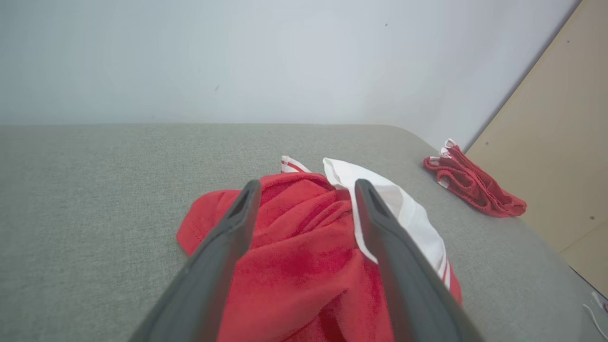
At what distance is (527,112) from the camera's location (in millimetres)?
911

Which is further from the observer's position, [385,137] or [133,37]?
[385,137]

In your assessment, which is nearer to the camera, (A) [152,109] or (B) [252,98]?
(A) [152,109]

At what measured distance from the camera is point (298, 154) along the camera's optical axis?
13.46 inches

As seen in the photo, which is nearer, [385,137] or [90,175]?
[90,175]

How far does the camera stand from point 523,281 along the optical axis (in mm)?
292

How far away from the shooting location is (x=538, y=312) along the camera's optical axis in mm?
267

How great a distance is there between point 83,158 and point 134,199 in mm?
89

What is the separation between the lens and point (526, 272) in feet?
1.00

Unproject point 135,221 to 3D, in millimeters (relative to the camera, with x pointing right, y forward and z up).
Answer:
(-145, 193, -34)

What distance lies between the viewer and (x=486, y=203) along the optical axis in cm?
35.9

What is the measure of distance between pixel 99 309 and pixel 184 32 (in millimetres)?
433

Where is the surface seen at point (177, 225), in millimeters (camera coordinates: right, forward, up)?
(-112, 200, -39)

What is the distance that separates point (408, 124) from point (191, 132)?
2.477 ft

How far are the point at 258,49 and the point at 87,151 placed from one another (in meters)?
0.36

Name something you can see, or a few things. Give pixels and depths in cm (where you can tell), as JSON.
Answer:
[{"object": "beige board", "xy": [560, 142], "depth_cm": 83.3}, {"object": "garment", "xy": [304, 256]}]

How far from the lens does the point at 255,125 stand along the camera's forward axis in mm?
382

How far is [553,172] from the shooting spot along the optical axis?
0.87 m
